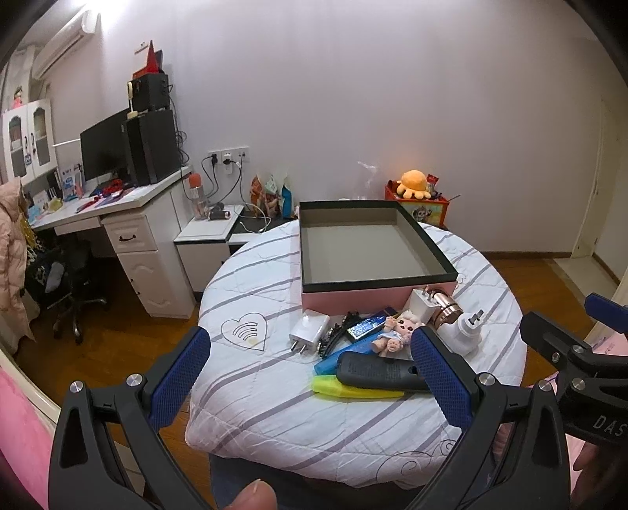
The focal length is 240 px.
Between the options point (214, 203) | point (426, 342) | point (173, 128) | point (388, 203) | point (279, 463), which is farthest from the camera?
point (214, 203)

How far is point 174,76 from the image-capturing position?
3.054ft

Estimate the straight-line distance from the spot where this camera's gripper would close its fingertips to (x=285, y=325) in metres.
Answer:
0.20

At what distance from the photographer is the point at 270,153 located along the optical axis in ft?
4.08

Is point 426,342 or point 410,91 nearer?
point 426,342

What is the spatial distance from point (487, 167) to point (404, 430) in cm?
168.2

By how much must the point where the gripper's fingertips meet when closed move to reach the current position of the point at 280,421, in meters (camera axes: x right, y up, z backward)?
(-0.029, -0.136, -0.079)

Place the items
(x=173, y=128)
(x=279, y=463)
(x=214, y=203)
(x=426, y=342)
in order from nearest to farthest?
(x=426, y=342) → (x=279, y=463) → (x=173, y=128) → (x=214, y=203)

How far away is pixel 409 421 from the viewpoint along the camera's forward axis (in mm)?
198

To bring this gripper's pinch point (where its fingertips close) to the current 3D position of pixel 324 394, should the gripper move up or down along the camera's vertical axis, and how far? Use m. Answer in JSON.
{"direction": "down", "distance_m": 0.115}

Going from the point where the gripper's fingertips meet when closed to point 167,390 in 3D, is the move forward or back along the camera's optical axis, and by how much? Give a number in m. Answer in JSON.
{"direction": "back", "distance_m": 0.066}

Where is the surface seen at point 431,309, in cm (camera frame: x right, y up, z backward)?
(16.2, -6.8, -28.5)

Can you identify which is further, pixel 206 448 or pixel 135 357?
pixel 135 357

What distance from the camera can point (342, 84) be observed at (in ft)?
3.34

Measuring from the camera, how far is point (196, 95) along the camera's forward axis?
3.361ft

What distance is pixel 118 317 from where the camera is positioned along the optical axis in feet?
3.96

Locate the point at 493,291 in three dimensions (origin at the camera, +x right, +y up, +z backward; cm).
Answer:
(34.3, -6.2, -34.8)

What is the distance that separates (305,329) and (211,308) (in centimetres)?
15.6

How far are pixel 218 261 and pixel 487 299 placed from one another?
1.15 metres

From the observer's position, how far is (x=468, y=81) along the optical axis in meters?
0.90

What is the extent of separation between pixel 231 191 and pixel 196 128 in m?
0.45

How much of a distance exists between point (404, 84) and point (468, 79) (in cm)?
45.8

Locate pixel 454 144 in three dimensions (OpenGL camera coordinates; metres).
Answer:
(0.879, 0.688, -1.146)

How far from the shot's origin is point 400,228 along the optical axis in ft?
1.74

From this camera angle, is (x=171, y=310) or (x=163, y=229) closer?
(x=163, y=229)

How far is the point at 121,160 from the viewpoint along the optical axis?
105.9 centimetres

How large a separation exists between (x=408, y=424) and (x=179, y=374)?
0.773ft
